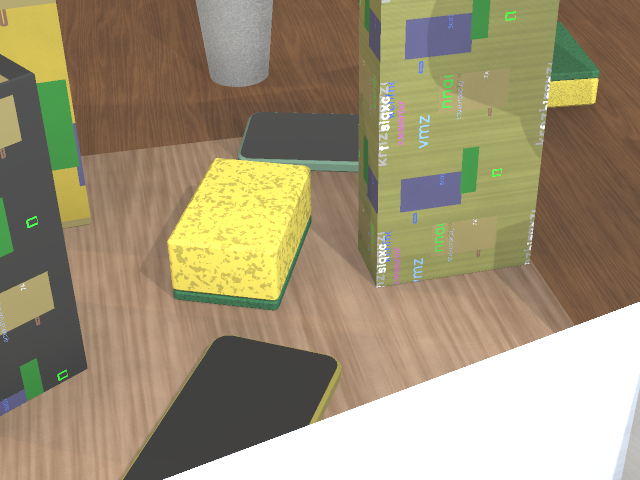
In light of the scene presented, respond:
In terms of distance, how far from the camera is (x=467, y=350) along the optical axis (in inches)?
22.09

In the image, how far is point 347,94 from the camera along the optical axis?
815mm

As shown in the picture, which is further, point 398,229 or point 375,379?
point 398,229

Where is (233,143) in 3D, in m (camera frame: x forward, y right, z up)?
(0.751, -0.061, 0.068)

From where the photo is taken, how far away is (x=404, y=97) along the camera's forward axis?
21.39 inches

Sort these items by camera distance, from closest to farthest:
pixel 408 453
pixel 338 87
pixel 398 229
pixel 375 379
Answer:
pixel 408 453 < pixel 375 379 < pixel 398 229 < pixel 338 87

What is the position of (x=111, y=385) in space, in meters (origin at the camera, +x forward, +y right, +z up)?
(0.543, -0.106, -0.074)

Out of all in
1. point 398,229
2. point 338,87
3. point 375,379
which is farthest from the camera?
point 338,87

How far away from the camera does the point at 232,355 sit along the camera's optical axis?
548 mm

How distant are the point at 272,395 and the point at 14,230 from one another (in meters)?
0.145

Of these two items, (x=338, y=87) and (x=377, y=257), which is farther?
(x=338, y=87)

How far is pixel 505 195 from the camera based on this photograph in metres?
0.592

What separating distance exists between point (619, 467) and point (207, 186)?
29.4cm

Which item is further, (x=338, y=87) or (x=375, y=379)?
(x=338, y=87)

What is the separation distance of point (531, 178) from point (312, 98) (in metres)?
0.262

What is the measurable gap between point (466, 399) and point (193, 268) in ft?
0.831

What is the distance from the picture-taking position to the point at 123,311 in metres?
0.594

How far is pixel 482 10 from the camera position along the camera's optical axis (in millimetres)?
527

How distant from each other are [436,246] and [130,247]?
0.185 m

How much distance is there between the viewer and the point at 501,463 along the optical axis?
1.293ft

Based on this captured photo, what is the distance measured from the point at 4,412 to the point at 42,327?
47 millimetres

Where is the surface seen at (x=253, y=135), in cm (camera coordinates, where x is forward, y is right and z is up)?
(74.3, -4.6, 7.2)

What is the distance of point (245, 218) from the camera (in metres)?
0.596
